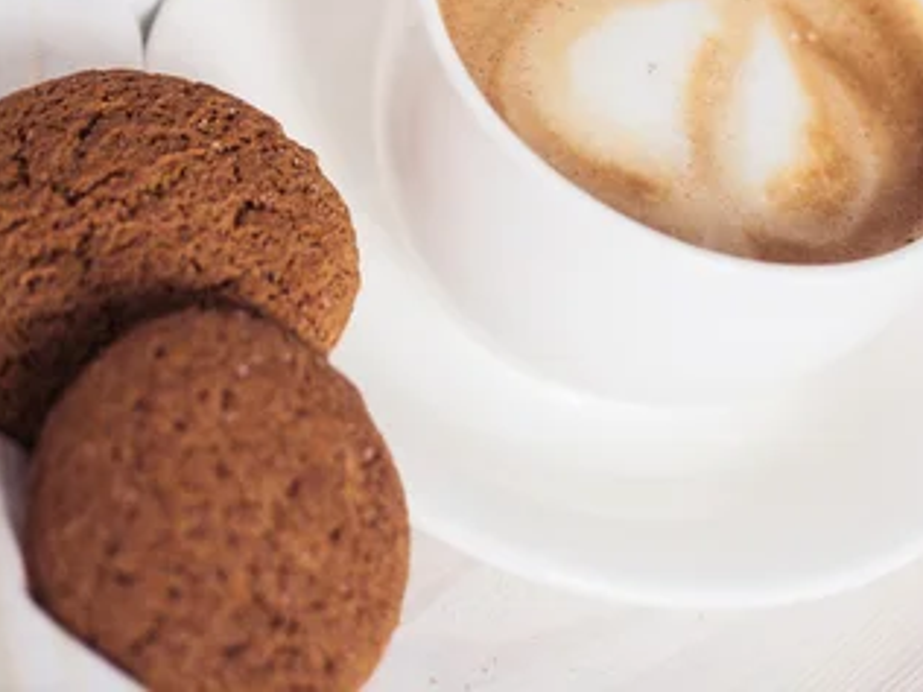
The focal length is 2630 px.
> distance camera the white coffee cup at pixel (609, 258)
379 millimetres
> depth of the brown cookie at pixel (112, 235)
354 millimetres
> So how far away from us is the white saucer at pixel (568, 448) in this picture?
404 millimetres
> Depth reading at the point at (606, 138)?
402 millimetres
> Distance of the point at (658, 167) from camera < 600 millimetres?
Yep
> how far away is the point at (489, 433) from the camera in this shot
400 millimetres
